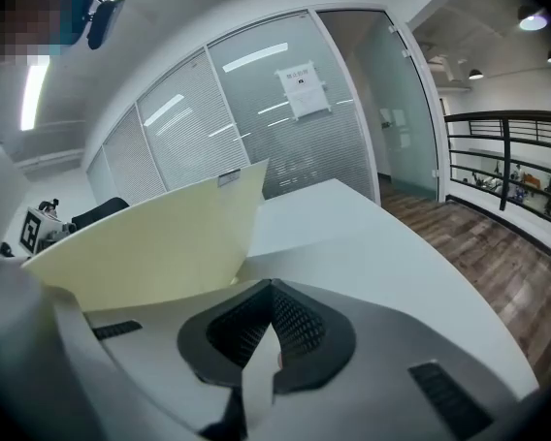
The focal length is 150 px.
**Camera-to-point 354,173 range?
[1] 2.058 m
[2] 3.801 m
[3] 1.114 m**
[3] 1.114 m

**Find the real distance, not the image one, between point 354,173 and point 351,148.
[1] 0.066 m
[2] 0.118 m
[3] 0.037 m
[4] 0.210 m**
[4] 0.210 m

**What is the distance between point 304,223 and point 390,199, measured point to point?
[1] 4.037 m
[2] 1.842 m**
[2] 1.842 m

**What depth would a depth sensor at the camera report for point 304,223?
[1] 0.290 m
[2] 0.435 m**
[2] 0.435 m

